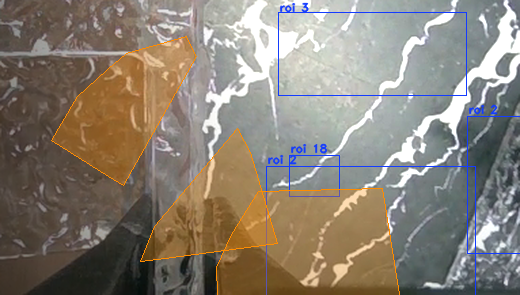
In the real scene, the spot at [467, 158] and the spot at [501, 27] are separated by 6.7 cm, point to point.
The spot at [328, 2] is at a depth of 27.7 cm.
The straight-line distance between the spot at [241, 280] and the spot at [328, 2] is 21.1 cm.
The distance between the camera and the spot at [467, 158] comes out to 31.0 cm.
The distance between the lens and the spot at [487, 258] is 32.5 cm.
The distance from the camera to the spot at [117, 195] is 11.9 cm.
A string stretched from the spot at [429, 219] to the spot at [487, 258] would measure 4.1 cm.
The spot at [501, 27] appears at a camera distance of 29.7 cm.
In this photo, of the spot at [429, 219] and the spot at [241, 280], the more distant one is the spot at [429, 219].
